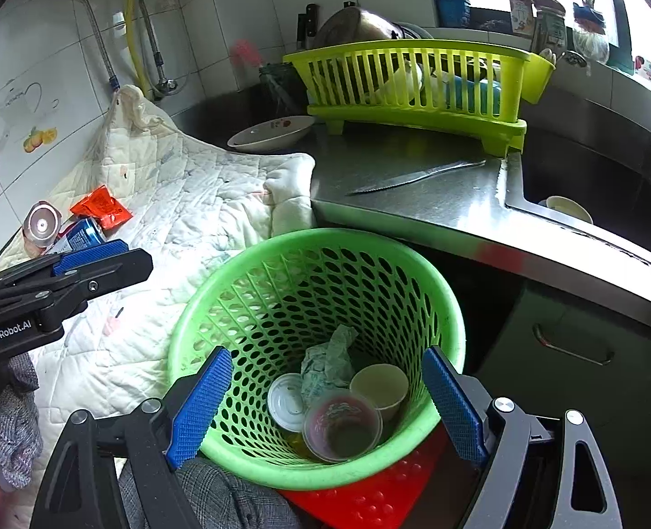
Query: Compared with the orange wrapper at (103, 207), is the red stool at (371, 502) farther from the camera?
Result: nope
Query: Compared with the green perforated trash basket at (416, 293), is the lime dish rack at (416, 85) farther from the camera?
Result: yep
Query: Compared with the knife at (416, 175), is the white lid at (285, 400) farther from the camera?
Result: yep
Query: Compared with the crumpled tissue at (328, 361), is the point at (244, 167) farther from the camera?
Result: yep
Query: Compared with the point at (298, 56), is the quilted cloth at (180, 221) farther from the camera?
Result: nope
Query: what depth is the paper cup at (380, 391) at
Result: 33.3 centimetres
